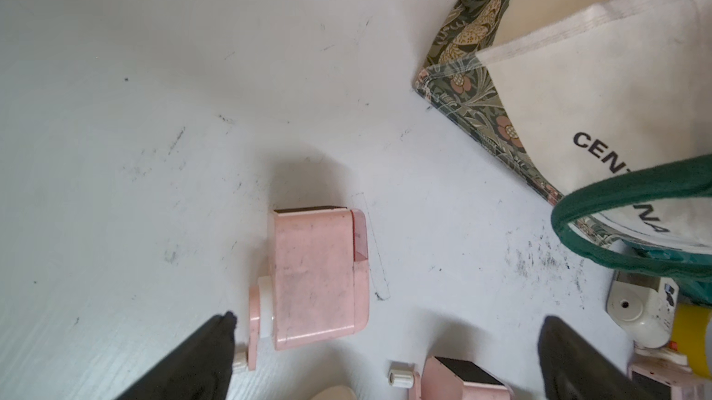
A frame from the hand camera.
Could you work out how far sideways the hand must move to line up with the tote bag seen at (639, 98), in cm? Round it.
right 14 cm
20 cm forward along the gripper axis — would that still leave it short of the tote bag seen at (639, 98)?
nope
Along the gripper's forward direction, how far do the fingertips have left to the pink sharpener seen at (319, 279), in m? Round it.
0.08 m
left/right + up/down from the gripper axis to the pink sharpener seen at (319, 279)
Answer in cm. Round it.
left 4 cm, down 6 cm
